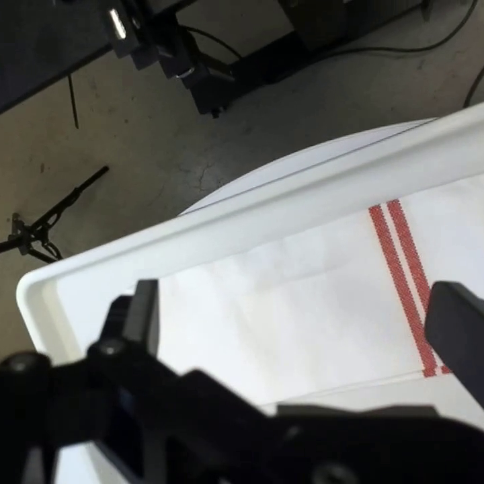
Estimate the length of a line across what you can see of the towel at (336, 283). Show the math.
Actual size ≈ 15.0 cm
Edge pixels: (318, 226), (369, 385)
Size in pixels = sqrt((369 - 318)^2 + (385 - 226)^2) = 167 px
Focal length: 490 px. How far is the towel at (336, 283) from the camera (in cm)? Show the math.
Depth = focal length * actual size / size in pixels = 490 * 15.0 / 167 = 44.0 cm
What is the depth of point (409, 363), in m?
0.426
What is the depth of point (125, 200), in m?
1.317
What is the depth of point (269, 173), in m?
0.435
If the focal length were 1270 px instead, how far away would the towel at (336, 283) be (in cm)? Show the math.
Depth = focal length * actual size / size in pixels = 1270 * 15.0 / 167 = 114.1 cm
